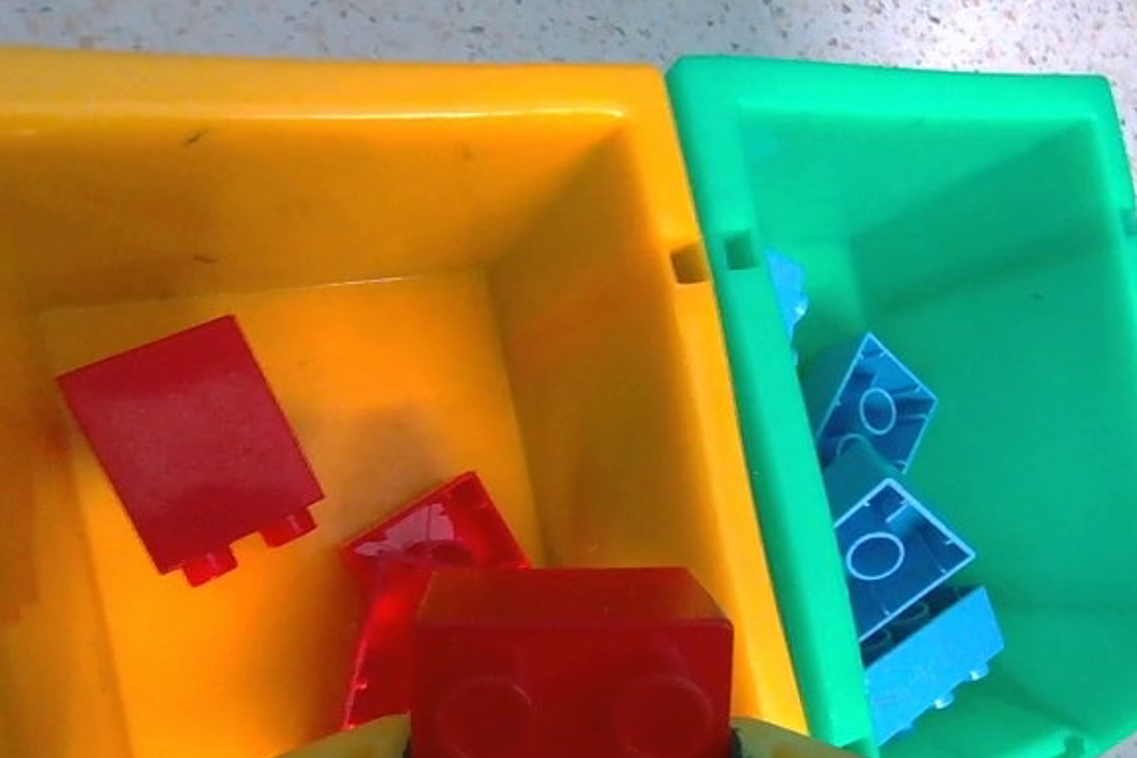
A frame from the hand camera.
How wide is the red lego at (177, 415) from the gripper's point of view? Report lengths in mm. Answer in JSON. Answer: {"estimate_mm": 30}
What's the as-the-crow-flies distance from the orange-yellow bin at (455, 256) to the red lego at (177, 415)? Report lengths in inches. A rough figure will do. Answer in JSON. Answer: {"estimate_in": 3}
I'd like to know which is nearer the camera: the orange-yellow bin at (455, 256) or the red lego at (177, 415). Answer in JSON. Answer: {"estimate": "red lego"}
